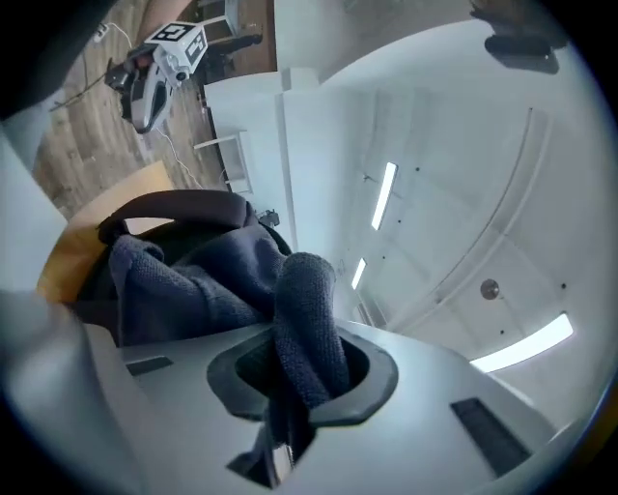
### Give me the range from the camera to the spot at pixel column 358, row 239. Round it.
4.2 metres

### Compute the depth of the spot at pixel column 418, row 313 in camera coordinates. Round it.
2.5 metres

### Using depth, how far is the spot at pixel column 235, row 126 from the spot at pixel column 345, row 233? Round it.
4.0 metres

### which one is more distant the spot at pixel column 235, row 126 or the spot at pixel column 345, row 233
The spot at pixel column 345, row 233

### Say the depth of the spot at pixel column 418, row 305. Round it.
2.3 metres

